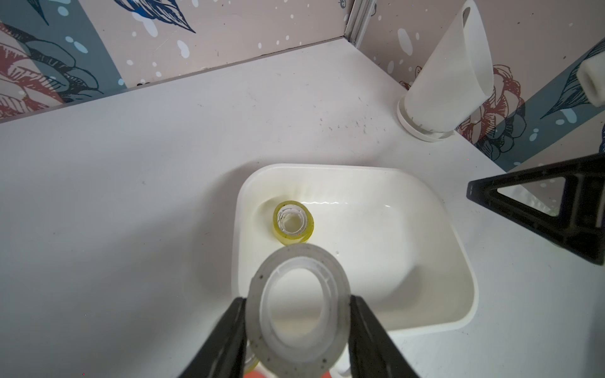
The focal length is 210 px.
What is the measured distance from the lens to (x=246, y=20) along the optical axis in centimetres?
43.9

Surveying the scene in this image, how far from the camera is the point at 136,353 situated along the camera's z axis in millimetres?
193

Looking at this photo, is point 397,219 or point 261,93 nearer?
point 397,219

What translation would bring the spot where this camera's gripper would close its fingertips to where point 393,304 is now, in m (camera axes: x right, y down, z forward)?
(0.112, 0.083, 0.157)

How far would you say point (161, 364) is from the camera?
7.54 inches

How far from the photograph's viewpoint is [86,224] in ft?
0.781

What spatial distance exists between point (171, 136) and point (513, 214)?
0.399m

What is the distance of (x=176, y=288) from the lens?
0.223 metres

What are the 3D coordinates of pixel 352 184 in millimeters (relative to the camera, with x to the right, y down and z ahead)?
(72, -1, 284)

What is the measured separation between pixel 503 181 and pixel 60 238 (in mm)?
428

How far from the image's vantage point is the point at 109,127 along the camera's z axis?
30.7 cm

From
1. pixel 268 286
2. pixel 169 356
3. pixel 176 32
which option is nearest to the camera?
pixel 268 286

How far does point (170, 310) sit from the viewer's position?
213 millimetres

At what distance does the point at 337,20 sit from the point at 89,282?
2.340 ft

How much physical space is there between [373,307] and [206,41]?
508 mm

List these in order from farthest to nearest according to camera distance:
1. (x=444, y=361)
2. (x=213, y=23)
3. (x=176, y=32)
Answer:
(x=213, y=23)
(x=176, y=32)
(x=444, y=361)

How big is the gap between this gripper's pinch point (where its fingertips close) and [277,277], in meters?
0.017

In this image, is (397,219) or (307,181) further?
(397,219)

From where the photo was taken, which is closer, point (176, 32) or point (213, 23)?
point (176, 32)

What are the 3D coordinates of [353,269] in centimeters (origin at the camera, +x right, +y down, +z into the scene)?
(6.8, 9.8, 26.5)

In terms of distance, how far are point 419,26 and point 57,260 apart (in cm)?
73.5

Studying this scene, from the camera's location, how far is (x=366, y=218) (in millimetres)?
305

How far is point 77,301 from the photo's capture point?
20.3 centimetres

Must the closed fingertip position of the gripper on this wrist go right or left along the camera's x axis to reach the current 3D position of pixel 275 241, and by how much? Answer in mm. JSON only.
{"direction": "left", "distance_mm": 29}

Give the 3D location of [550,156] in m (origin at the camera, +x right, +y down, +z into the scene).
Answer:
(0.498, -0.053, 0.419)

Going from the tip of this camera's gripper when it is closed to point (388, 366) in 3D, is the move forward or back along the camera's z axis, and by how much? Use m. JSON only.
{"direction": "back", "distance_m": 0.036}

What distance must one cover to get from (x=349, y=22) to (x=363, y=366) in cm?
73.1
